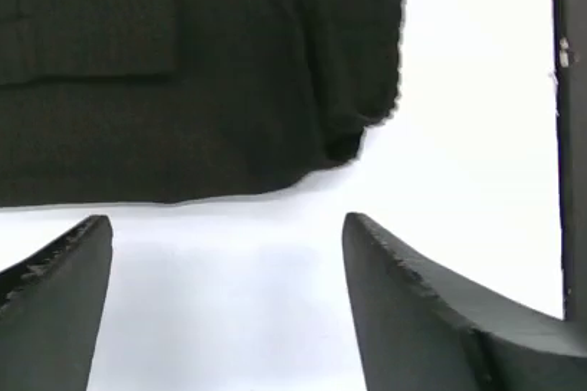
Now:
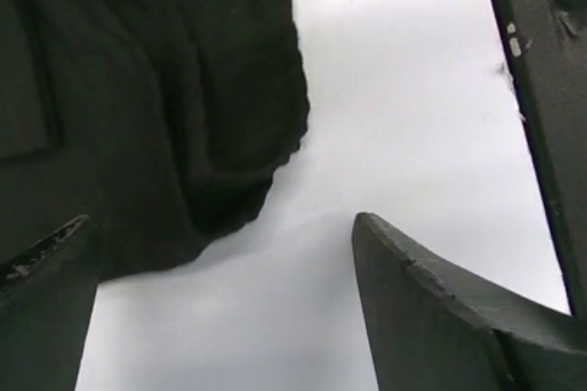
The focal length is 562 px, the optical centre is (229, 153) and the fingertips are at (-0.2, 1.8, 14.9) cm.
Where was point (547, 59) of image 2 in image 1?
[585, 72]
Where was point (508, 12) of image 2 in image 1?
[564, 32]
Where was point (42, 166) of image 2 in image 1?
[155, 89]
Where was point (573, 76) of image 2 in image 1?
out of view
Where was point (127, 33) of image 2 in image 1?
out of view
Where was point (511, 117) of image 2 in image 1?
[550, 111]
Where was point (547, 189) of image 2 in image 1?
[564, 169]
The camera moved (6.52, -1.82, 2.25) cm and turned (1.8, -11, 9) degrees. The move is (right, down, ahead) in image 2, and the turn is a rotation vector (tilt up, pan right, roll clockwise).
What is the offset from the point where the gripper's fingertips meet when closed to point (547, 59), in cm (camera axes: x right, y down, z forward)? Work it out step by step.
Same point in image 1: (585, 72)
Lens distortion: small
With the camera's turn undone = (585, 72) rotated by (-1.8, 11, -9) degrees = (736, 6)
Parallax in x = 736 - 547 = 189 px
Pixels from centre = 736 - 229 = 507 px
Depth = (focal length * move right - pixels from centre * move ahead) / parallax = (562 * 6.52 - 507 * 2.25) / 189 = (3664.24 - 1140.75) / 189 = 2523.49 / 189 = 13.4 cm
Right of the camera = (x - centre x) * depth / focal length = (547 - 229) * 13.4 / 562 = 7.6 cm
Down from the camera = (y - centre y) * depth / focal length = (59 - 153) * 13.4 / 562 = -2.2 cm
From the fingertips = (right, down, depth) - fingertips = (7.6, -2.2, 13.4) - (-0.2, 1.8, 14.9) = (7.8, -4.0, -1.5) cm
Between the fingers? no
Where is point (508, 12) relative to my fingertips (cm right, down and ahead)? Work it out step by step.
Same point in image 1: (564, 32)
Lens distortion: small
With the camera's turn undone = (564, 32) rotated by (-1.8, 11, -9) degrees = (700, -33)
Parallax in x = 700 - 508 = 192 px
Pixels from centre = 700 - 229 = 471 px
Depth = (focal length * move right - pixels from centre * move ahead) / parallax = (562 * 6.52 - 471 * 2.25) / 192 = (3664.24 - 1059.75) / 192 = 2604.49 / 192 = 13.6 cm
Right of the camera = (x - centre x) * depth / focal length = (508 - 229) * 13.6 / 562 = 6.8 cm
Down from the camera = (y - centre y) * depth / focal length = (12 - 153) * 13.6 / 562 = -3.4 cm
From the fingertips = (right, down, depth) - fingertips = (6.8, -3.4, 13.6) - (-0.2, 1.8, 14.9) = (7.0, -5.2, -1.3) cm
Between the fingers? no
